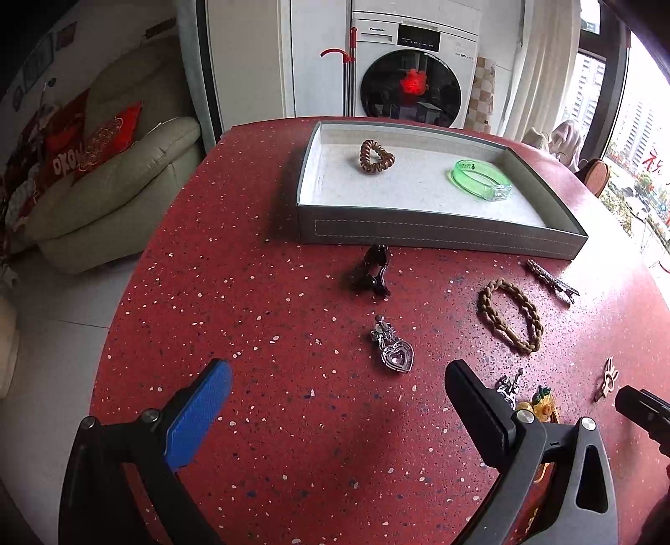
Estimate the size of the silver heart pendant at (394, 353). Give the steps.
True span ≈ 1.8 cm
Edges: (382, 350), (413, 359)
Span in the image = √((413 - 382)² + (359 - 350)²) = 32 px
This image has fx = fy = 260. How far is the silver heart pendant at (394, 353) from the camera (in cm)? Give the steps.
Depth = focal length × true span / span in the image = 260 × 1.8 / 32 = 14.6 cm
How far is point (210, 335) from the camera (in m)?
0.152
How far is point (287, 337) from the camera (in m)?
0.151
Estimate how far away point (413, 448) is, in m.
0.111
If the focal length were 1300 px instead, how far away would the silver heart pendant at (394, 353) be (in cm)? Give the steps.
Depth = focal length × true span / span in the image = 1300 × 1.8 / 32 = 73.1 cm
